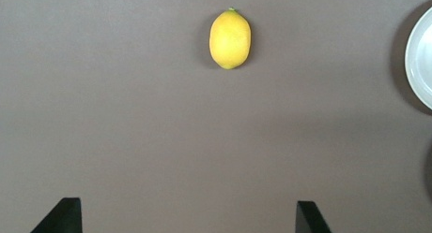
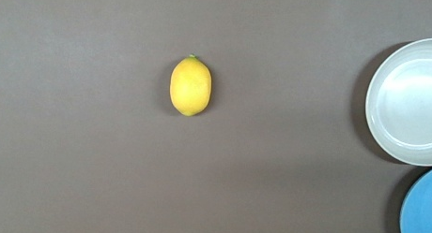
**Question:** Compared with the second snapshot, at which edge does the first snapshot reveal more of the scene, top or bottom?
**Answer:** Bottom

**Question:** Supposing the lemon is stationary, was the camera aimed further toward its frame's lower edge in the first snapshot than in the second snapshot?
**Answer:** Yes

